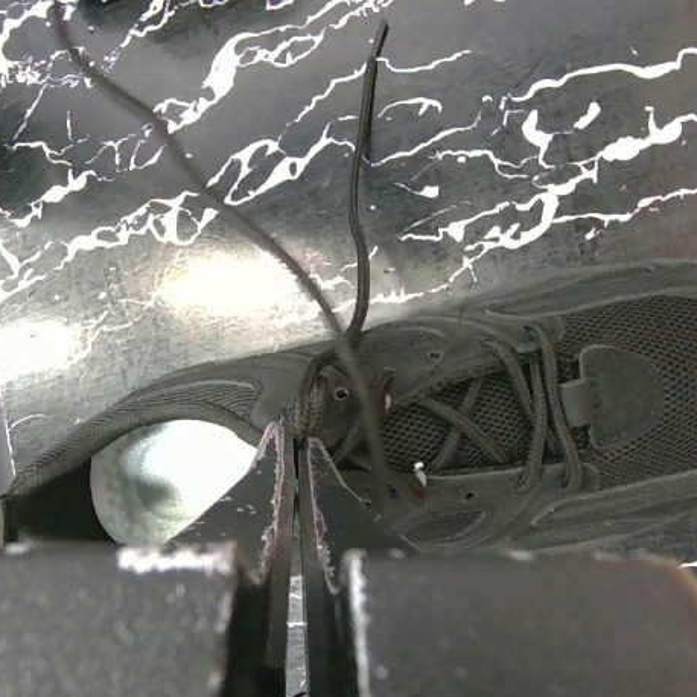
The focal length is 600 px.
Compared with the jaws, the shoe at pixel column 580, row 407 is off to the right.
Looking through the camera, the shoe at pixel column 580, row 407 is about 16.9 cm away.
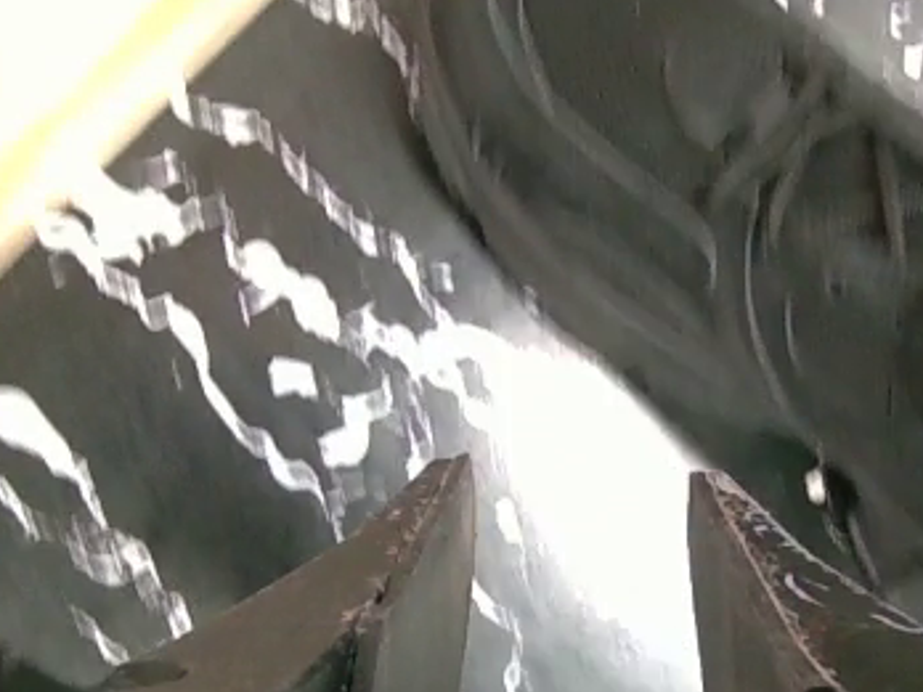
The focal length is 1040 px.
Compared with the jaws, the shoe at pixel column 722, row 208 is off to the right.
Looking through the camera, the shoe at pixel column 722, row 208 is about 21.8 cm away.
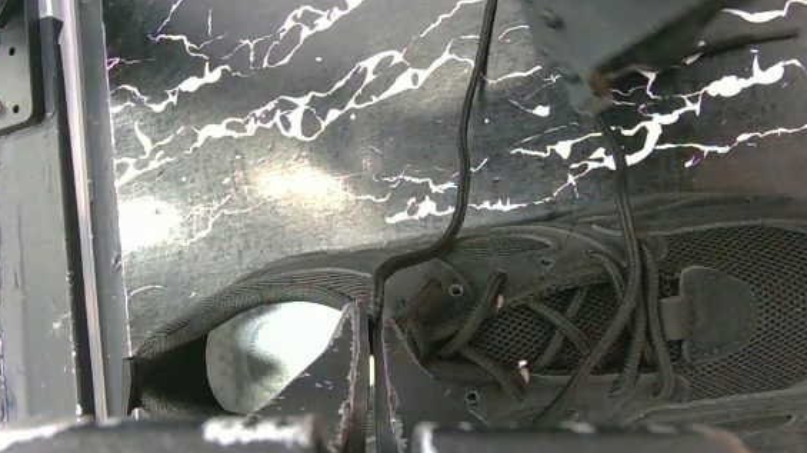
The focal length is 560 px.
Compared with the jaws, the shoe at pixel column 720, row 346 is off to the right.
Looking through the camera, the shoe at pixel column 720, row 346 is about 17.1 cm away.
